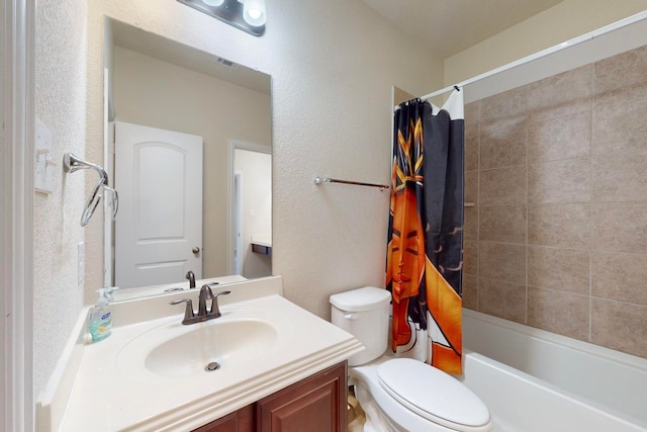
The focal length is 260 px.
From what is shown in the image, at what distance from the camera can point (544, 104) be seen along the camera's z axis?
173 centimetres

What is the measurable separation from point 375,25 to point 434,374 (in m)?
2.03

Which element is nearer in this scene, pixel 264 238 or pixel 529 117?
pixel 264 238

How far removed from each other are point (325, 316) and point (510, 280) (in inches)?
54.5

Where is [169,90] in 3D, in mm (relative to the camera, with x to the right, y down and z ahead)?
(-624, -508, 1054)

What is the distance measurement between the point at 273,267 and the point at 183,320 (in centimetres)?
44

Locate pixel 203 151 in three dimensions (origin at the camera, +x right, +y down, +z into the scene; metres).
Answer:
(-0.53, -0.29, 1.15)

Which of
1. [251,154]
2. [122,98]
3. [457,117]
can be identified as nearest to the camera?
[122,98]

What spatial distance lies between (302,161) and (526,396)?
1.56 meters

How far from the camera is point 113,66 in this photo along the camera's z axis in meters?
0.95

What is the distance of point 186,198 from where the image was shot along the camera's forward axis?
1.11 meters

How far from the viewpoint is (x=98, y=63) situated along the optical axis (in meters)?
0.91

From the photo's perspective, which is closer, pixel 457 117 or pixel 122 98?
pixel 122 98

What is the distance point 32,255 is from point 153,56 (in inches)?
38.8

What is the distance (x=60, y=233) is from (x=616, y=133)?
2.47m

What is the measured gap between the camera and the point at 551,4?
165 cm

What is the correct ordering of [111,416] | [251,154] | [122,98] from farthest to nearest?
[251,154] > [122,98] > [111,416]

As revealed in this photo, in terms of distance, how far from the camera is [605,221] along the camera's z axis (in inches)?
59.1

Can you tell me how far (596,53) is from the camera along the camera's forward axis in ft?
5.04

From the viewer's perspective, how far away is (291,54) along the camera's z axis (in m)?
1.33

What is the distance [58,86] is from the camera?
570mm

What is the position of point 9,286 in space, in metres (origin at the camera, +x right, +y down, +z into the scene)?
(-0.37, 0.08, 0.30)
